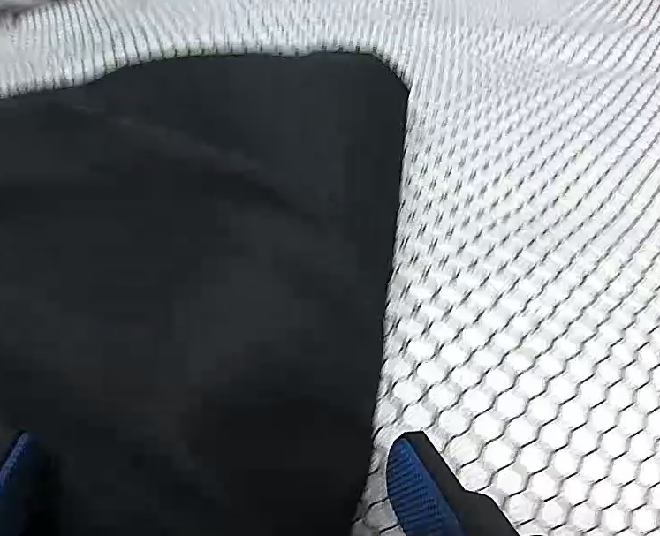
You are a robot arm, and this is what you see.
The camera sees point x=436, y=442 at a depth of 14.1 centimeters.
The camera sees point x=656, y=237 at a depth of 18.6 centimeters.
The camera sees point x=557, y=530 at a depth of 12.1 centimeters.
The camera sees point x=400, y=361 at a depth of 16.1 centimeters.
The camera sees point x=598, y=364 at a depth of 15.3 centimeters.
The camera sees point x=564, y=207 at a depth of 20.1 centimeters.
